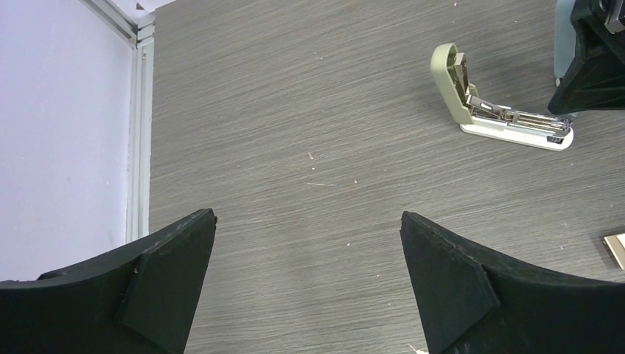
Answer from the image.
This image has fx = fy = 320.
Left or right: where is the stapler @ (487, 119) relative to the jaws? Right.
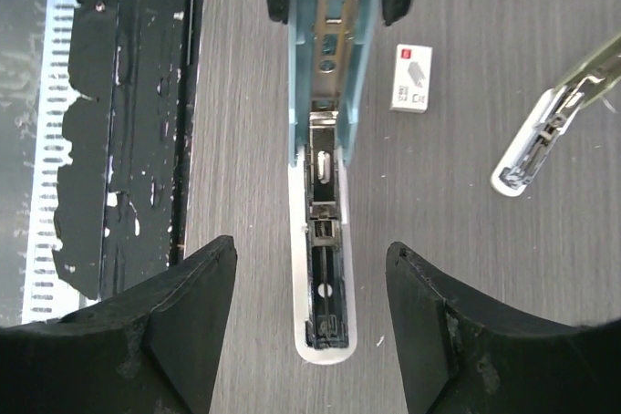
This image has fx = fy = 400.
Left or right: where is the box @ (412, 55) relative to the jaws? Right.
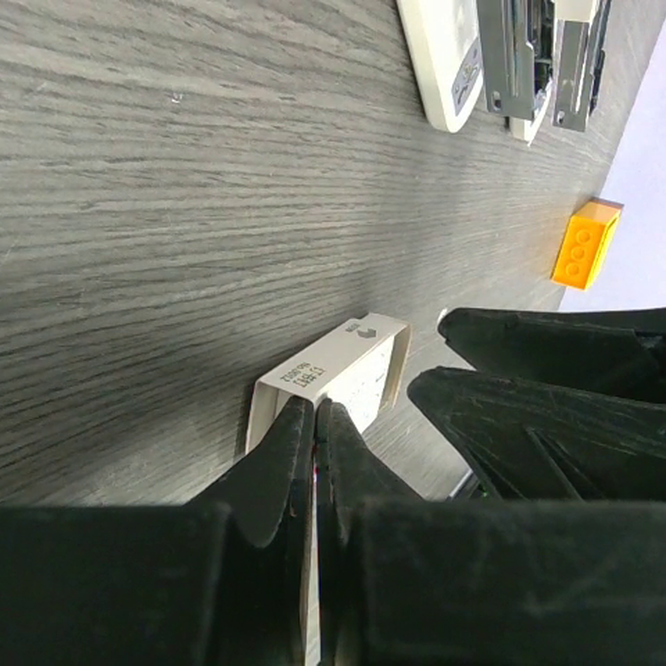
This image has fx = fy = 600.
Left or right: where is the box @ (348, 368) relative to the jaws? Right.
